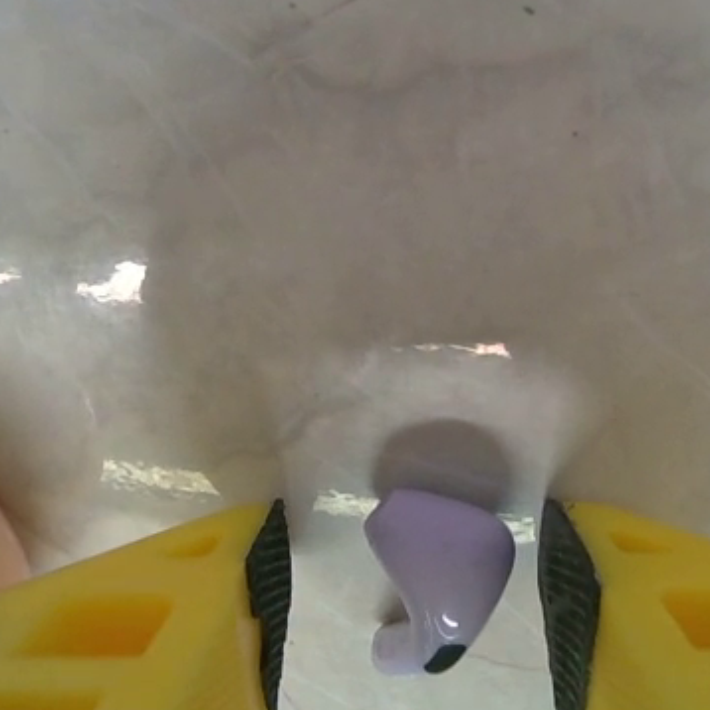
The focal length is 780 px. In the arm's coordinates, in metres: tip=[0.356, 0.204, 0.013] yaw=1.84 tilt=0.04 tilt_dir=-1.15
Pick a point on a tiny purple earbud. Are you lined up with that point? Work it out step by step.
Tiny purple earbud: at (447, 554)
Spot straight below the gripper: (413, 544)
Offset right in the image ≈ 0.004 m
Offset up in the image ≈ 0.005 m
Image right, in the arm's axes = (cos(yaw), sin(yaw)) = (cos(1.84), sin(1.84)) = (-0.266, 0.964)
Image up, in the arm's axes = (-sin(yaw), cos(yaw)) = (-0.964, -0.266)
Move = offset right × image right + offset up × image up = 0.004 × (-0.266, 0.964) + 0.005 × (-0.964, -0.266) = (-0.006, 0.003) m
New position = tip + move = (0.356, 0.204) + (-0.006, 0.003) = (0.350, 0.207) m
Length of the move = √((-0.006)² + 0.003²) = 0.007 m
Lined up (within 0.02 m)? 0.007 < 0.02, so yes
